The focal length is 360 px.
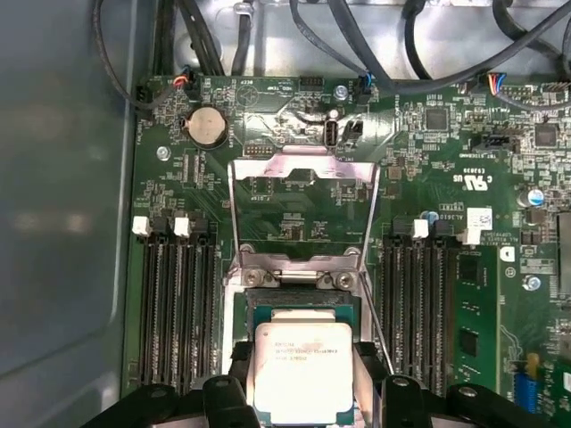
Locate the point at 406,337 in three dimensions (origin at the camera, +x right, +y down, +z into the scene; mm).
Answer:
(62, 61, 179)

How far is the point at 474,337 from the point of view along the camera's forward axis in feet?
0.52

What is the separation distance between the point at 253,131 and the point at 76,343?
0.426 feet

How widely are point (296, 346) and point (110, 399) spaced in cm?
10.3

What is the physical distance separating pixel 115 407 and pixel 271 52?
192 mm

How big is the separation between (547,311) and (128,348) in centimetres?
21.7

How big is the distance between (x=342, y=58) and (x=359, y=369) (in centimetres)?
13.1

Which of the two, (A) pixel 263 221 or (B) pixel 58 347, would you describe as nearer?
(B) pixel 58 347

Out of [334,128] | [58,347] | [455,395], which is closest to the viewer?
[455,395]

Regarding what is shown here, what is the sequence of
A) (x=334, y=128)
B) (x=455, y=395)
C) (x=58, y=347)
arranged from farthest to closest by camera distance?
(x=334, y=128), (x=58, y=347), (x=455, y=395)

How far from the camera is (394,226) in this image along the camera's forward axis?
0.557ft

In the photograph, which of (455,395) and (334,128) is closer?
(455,395)

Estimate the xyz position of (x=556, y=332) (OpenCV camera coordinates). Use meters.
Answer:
(0.140, 0.059, 0.179)

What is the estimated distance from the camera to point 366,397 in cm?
12.4

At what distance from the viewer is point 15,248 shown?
0.372ft

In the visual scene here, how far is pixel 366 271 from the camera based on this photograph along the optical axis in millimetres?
183

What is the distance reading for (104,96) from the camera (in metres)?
0.17

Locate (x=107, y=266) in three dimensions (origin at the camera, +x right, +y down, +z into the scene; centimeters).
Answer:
(-8.6, 2.4, 17.2)

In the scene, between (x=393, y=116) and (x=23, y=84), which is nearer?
(x=23, y=84)

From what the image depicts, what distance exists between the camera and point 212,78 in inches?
7.62

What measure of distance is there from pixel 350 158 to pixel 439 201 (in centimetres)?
5.2

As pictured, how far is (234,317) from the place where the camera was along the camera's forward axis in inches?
7.14

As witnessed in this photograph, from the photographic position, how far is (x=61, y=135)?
134 mm
